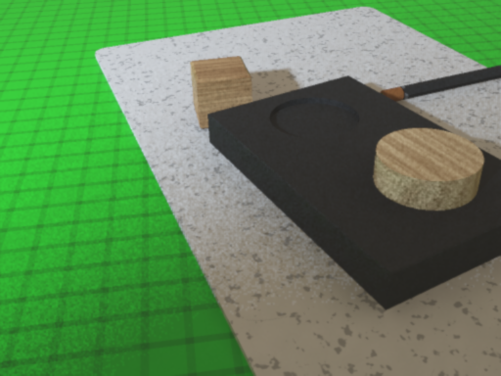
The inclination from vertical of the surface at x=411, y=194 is 0°.
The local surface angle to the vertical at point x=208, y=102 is 0°.
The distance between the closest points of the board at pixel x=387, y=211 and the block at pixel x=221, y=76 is 5 millimeters.
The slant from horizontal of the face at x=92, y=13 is 0°.
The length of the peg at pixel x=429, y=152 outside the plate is 12 millimeters.
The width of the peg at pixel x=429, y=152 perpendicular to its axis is 38 millimeters.
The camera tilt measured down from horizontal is 34°.
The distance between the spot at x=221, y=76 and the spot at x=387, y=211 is 115 millimeters.
